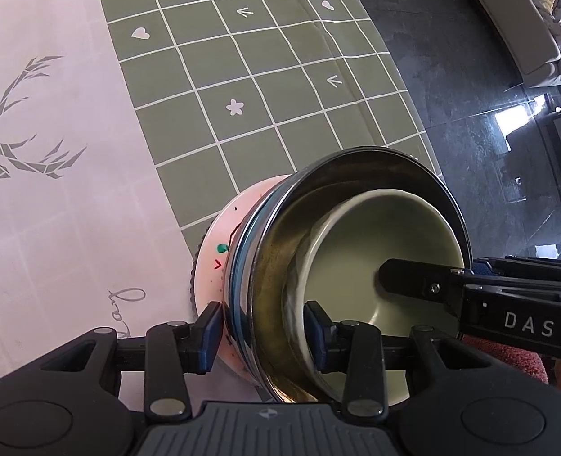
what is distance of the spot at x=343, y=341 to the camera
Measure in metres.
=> 0.10 m
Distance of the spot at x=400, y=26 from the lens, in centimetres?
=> 143 cm
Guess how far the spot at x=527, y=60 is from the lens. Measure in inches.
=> 62 in
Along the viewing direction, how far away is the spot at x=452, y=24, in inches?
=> 64 in
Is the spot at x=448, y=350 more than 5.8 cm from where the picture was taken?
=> Yes
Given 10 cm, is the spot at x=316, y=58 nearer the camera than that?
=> No
